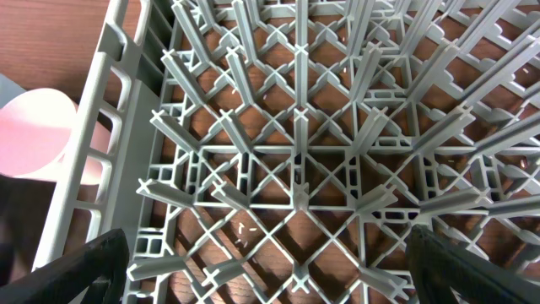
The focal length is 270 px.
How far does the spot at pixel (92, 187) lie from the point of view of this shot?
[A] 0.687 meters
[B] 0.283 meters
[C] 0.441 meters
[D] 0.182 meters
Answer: [B]
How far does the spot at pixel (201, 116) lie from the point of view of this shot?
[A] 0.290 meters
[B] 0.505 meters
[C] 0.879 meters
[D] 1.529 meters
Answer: [A]
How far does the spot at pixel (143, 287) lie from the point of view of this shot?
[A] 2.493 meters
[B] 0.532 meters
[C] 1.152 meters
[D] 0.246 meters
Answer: [D]
